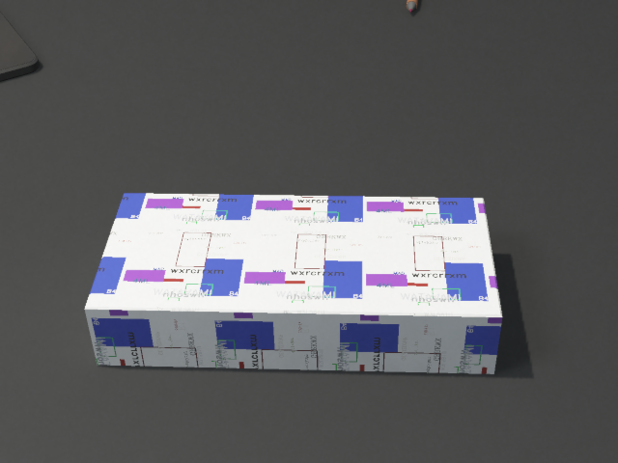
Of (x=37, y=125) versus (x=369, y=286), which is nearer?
(x=369, y=286)

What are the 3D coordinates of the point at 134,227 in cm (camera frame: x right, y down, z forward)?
(-8.3, -0.2, 45.4)

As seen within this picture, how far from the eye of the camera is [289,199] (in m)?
0.470

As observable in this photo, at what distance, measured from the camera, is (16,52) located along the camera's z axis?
2.152ft

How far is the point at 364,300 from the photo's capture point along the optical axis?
41.1 cm

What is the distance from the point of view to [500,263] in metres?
0.484

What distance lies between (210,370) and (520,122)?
0.270 m

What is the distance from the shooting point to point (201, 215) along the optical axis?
1.511 feet

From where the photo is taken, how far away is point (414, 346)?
0.416m

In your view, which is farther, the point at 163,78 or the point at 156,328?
the point at 163,78

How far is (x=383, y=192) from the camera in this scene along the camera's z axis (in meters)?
0.534

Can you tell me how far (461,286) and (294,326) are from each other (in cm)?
7.5

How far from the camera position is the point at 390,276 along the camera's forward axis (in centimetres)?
42.3

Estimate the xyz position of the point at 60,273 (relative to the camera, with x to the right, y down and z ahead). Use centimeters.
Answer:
(-12.6, 2.1, 48.4)

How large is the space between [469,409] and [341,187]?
0.564 ft

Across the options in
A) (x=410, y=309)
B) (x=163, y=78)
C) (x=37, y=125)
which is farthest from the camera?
(x=163, y=78)

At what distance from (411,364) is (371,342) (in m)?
0.022

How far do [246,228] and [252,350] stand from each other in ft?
0.204

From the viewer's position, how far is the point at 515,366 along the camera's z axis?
42.8 cm

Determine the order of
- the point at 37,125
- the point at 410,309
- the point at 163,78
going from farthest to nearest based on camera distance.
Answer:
the point at 163,78 > the point at 37,125 > the point at 410,309

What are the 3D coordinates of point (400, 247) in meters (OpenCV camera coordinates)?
(0.042, 0.007, 0.439)

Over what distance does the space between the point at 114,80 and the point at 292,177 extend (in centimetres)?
16.7
